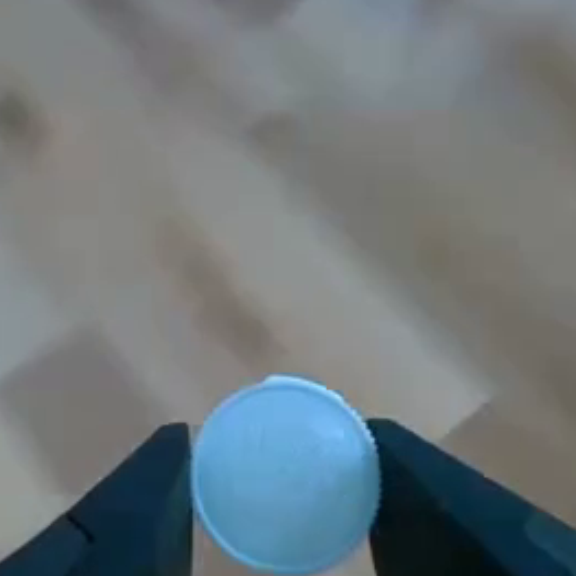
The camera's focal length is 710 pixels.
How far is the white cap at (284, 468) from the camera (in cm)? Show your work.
Actual size ≈ 2.6 cm
Edge pixels: (284, 377), (284, 574)
Size in the image = 574 − 377 = 197 px
Distance from the camera = focal length × actual size ÷ size in the image = 710 × 2.6 ÷ 197 = 9.4 cm
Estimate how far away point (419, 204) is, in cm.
27.4
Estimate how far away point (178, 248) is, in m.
0.259
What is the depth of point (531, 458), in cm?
22.3
